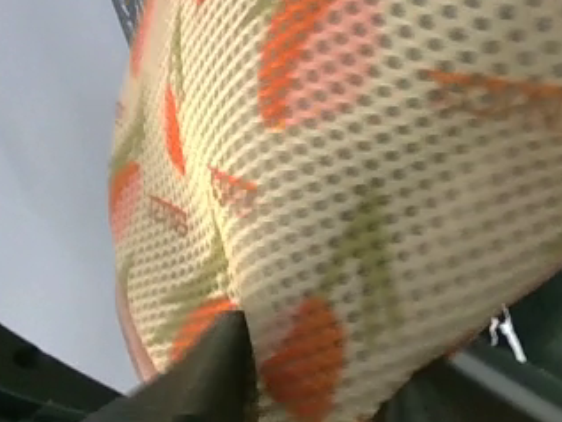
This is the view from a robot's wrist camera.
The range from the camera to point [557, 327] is 10 inches.
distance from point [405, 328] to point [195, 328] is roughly 2 inches
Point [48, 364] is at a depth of 8 inches.
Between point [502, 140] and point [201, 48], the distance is 2 inches.
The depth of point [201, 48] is 5 inches.
